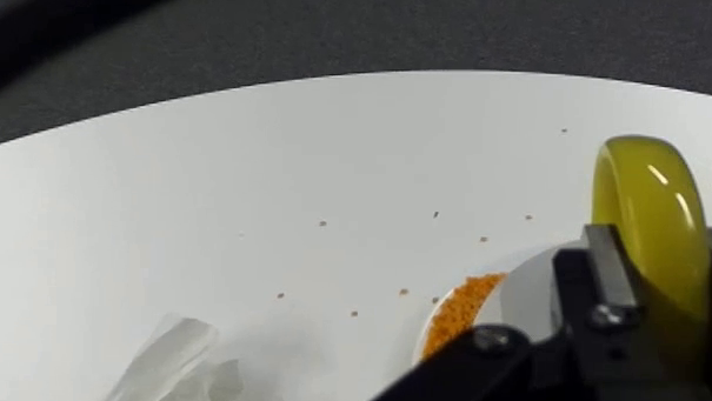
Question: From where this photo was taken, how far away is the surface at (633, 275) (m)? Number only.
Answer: 0.140

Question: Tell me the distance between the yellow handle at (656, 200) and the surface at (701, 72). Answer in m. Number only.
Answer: 2.184

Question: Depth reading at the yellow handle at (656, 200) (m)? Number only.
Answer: 0.148

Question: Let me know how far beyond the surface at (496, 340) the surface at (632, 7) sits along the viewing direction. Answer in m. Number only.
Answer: 2.387

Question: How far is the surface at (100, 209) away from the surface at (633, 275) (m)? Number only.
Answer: 0.565

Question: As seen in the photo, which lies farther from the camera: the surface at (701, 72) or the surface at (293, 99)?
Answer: surface at (701, 72)

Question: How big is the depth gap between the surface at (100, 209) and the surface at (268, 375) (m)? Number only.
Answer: 0.174

